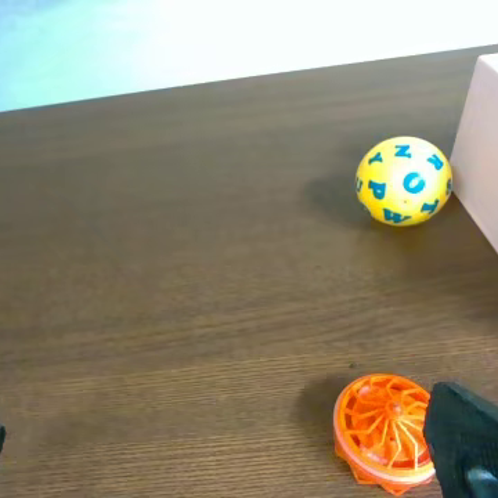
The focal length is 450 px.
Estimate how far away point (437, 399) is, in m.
0.09
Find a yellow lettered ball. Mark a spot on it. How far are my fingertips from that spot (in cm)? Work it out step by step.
Where the fingertips would meet: at (212, 408), depth ≈ 9.5 cm
Yellow lettered ball: at (404, 174), depth ≈ 30.2 cm
Forward = object depth - fingertip depth = 30.2 - 9.5 = 20.7 cm
Right of the fingertips ≈ 12.7 cm
Down from the fingertips ≈ -8.4 cm
Total distance = √(forward² + right² + down²) = √(20.7² + 12.7² + (-8.4)²) = 25.7 cm
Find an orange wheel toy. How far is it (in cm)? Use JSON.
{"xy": [383, 401], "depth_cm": 22.0}
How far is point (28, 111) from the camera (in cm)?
59.3
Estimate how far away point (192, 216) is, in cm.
38.7
